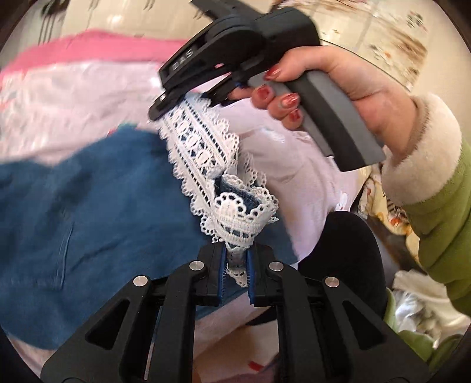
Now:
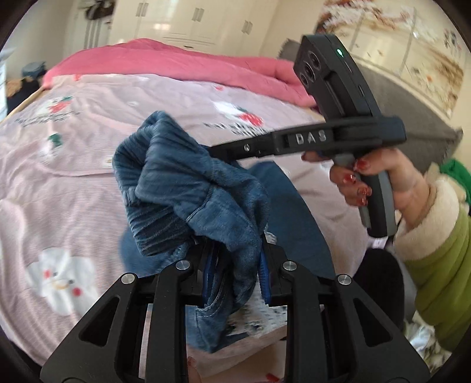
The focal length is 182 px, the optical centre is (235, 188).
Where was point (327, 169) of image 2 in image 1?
[272, 132]
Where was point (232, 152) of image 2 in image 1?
moved
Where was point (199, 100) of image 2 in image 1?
[136, 78]
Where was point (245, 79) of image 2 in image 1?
hidden
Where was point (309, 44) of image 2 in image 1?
moved
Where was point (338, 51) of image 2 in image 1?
moved
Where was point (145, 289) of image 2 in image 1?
on the gripper
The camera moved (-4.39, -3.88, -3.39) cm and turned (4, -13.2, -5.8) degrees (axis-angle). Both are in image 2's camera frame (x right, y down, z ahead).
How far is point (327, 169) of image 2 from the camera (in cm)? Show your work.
Same point in image 1: (272, 132)
Lens distortion: too large to triangulate
Estimated depth ~ 40.8 cm
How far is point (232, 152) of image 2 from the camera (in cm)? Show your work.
Same point in image 1: it moved, so can't triangulate
Estimated depth ~ 14.8 cm
